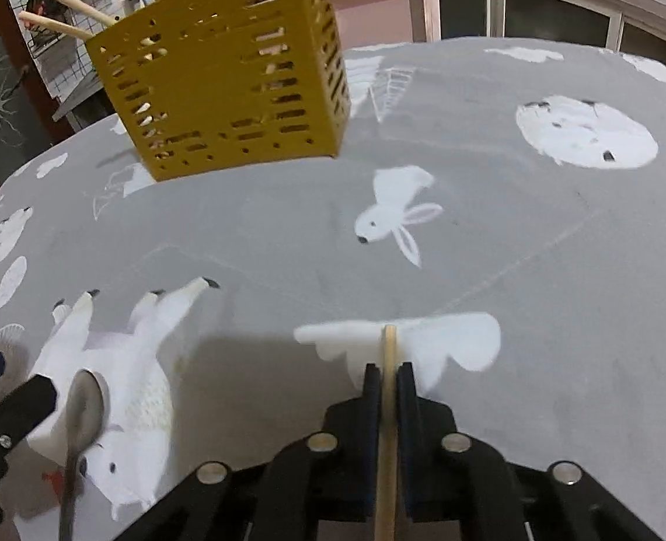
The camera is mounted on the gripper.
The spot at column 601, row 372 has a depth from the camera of 104 mm.
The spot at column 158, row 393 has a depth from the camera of 144 mm.
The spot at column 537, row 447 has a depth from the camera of 97 mm.
